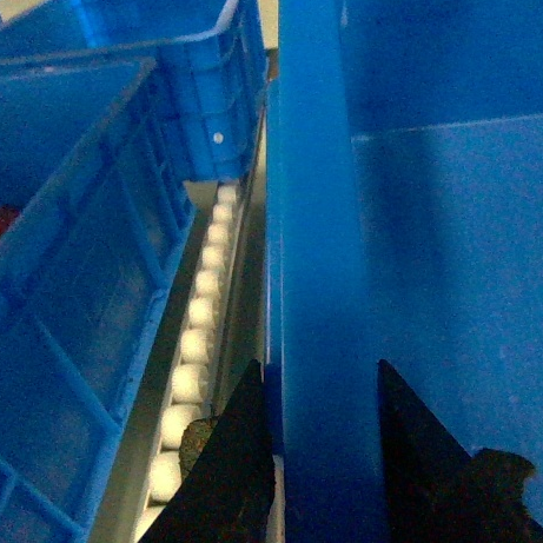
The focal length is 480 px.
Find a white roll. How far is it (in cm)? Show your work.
Pixel: (190, 377)
Opposite edges: (172, 383), (207, 383)
Size in the image = 207 - 172 = 35 px
True size ~ 2.8 cm
Distance = focal length * true size / size in the image = 480 * 2.8 / 35 = 38.4 cm
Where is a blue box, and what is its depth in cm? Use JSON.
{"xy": [14, 392], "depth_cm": 23.5}
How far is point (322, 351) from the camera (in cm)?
7.8
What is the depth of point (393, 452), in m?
0.081
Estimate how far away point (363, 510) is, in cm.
6.7
